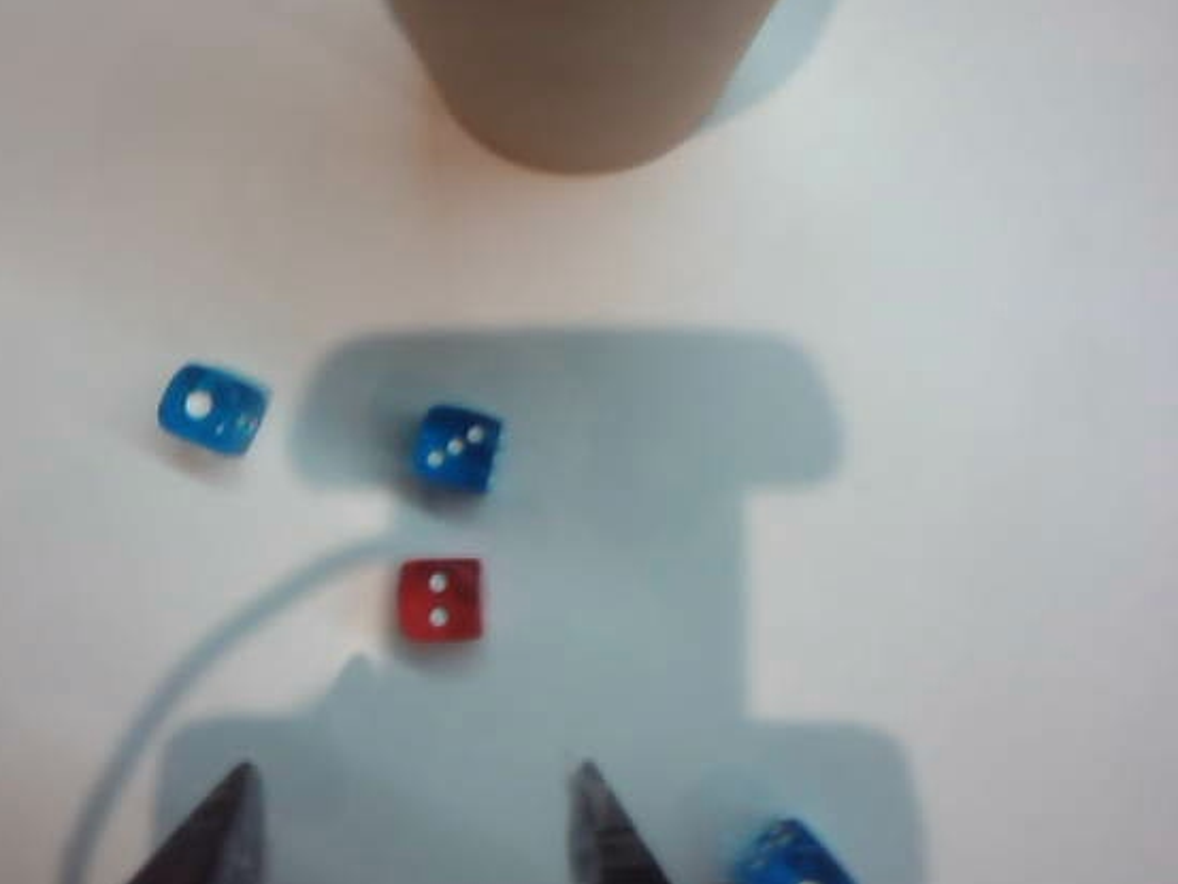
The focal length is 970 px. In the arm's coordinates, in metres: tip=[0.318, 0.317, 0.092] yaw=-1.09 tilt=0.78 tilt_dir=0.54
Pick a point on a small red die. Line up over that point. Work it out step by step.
Small red die: at (439, 601)
Going straight down, the gripper lands at: (475, 707)
Offset right in the image ≈ -0.005 m
Offset up in the image ≈ 0.015 m
Image right, in the arm's axes = (cos(yaw), sin(yaw)) = (cos(-1.09), sin(-1.09)) = (0.462, -0.887)
Image up, in the arm's axes = (-sin(yaw), cos(yaw)) = (0.887, 0.462)
Move = offset right × image right + offset up × image up = -0.005 × (0.462, -0.887) + 0.015 × (0.887, 0.462) = (0.011, 0.011) m
New position = tip + move = (0.318, 0.317) + (0.011, 0.011) = (0.329, 0.328) m
Distance to move = √(0.011² + 0.011²) = 0.016 m
Lined up to begin with (within 0.02 m)? 0.016 < 0.02, so yes
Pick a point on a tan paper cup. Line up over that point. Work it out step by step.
Tan paper cup: at (582, 5)
Going straight down, the gripper lands at: (475, 707)
Offset right in the image ≈ 0.017 m
Offset up in the image ≈ 0.077 m
Image right, in the arm's axes = (cos(yaw), sin(yaw)) = (cos(-1.09), sin(-1.09)) = (0.462, -0.887)
Image up, in the arm's axes = (-sin(yaw), cos(yaw)) = (0.887, 0.462)
Move = offset right × image right + offset up × image up = 0.017 × (0.462, -0.887) + 0.077 × (0.887, 0.462) = (0.076, 0.020) m
New position = tip + move = (0.318, 0.317) + (0.076, 0.020) = (0.394, 0.337) m
Distance to move = √(0.076² + 0.020²) = 0.079 m
Lined up to begin with (within 0.02 m)? 0.079 ≥ 0.02, so no
